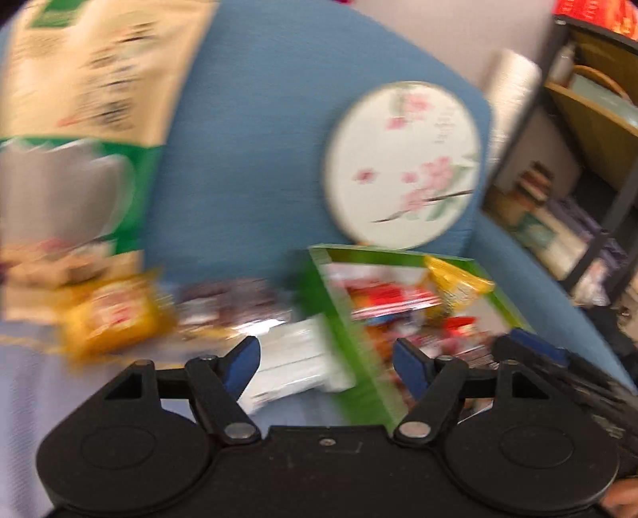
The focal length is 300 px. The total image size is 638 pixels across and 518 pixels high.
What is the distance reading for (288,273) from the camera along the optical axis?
0.326m

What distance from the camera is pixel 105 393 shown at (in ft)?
0.216

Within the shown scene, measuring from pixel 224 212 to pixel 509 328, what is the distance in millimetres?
389

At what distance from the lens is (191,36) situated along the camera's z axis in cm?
15.2

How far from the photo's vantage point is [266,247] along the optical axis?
0.300m

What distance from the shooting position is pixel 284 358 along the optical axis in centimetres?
21.9

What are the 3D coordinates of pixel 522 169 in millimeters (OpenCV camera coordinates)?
(434, -233, 532)

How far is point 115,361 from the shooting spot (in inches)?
6.97

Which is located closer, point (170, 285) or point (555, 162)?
point (170, 285)

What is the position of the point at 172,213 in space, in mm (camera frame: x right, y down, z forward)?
(-142, -54, 241)

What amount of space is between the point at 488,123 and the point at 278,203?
35.0 cm

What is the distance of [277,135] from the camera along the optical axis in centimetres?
25.0

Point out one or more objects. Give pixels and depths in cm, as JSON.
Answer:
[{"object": "white pack", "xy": [291, 366], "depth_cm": 21.7}, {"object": "green-rimmed box", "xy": [347, 346], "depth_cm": 23.3}, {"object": "yellow pack", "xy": [111, 314], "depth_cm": 16.5}, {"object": "round floral fan", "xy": [402, 163], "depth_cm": 29.3}, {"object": "blue sofa", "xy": [247, 159], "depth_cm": 24.9}, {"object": "yellow snack bag", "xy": [454, 287], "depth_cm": 30.5}]

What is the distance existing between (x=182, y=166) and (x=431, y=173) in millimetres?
261

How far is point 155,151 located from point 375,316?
0.226 m

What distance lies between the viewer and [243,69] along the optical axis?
21.0 cm

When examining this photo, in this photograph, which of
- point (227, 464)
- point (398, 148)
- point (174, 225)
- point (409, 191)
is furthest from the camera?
point (409, 191)

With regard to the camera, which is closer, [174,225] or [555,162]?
[174,225]
